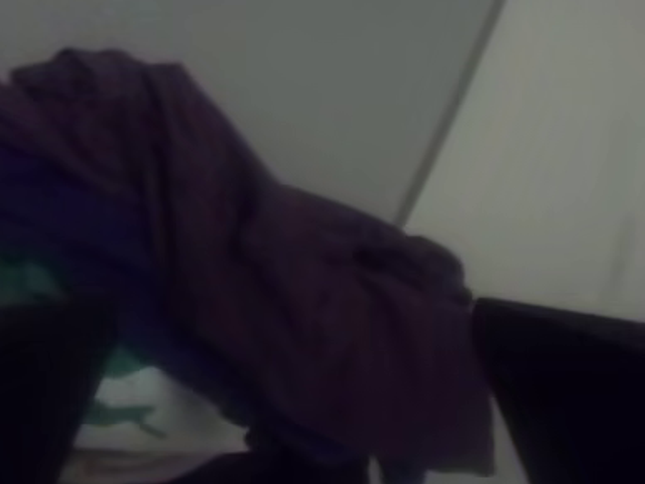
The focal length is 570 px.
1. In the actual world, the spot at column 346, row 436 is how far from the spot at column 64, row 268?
about 14.7 cm
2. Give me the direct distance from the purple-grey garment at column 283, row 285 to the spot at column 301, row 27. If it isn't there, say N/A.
about 52.5 cm
